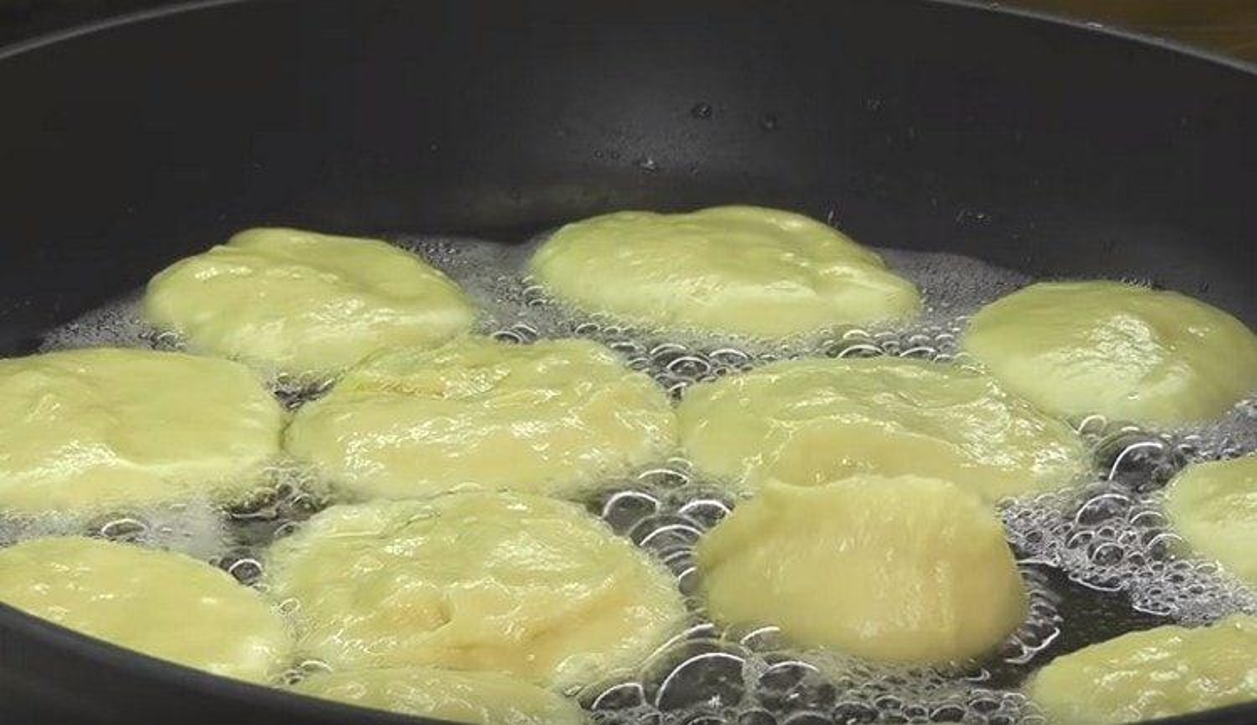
Q: In the real world, how long is the dough portion near (473, 586) in meters? A rough figure will do. Answer in a sentence.
A: That's around 0.07 m.
